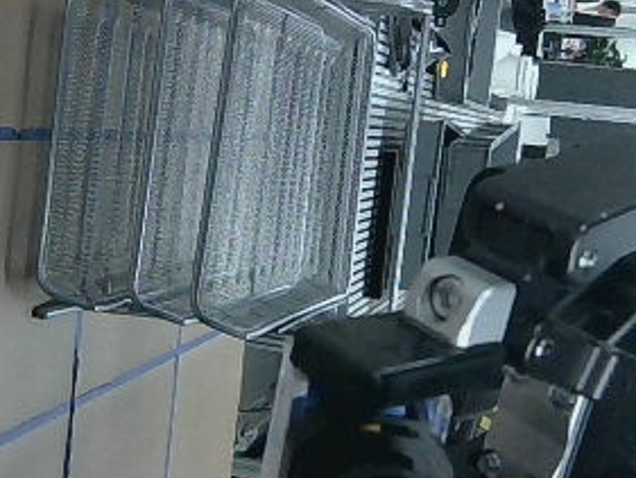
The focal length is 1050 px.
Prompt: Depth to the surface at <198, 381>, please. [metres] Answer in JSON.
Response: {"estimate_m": 1.235}

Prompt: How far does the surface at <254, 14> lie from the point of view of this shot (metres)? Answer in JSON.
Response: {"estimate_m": 0.811}

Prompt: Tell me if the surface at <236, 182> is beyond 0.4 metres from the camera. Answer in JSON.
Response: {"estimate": true}

